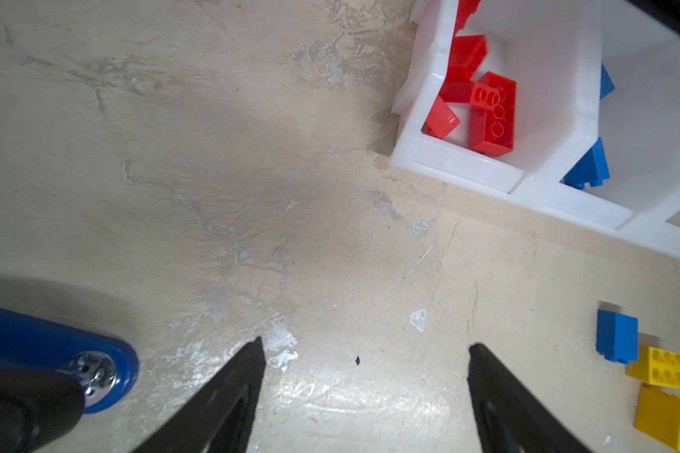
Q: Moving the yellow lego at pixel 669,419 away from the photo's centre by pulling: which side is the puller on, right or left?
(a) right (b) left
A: (a) right
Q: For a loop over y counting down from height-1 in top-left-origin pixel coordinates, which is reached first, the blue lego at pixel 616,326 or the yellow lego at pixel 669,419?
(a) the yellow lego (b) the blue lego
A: (a) the yellow lego
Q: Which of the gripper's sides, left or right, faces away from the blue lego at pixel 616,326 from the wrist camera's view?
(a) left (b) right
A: (a) left
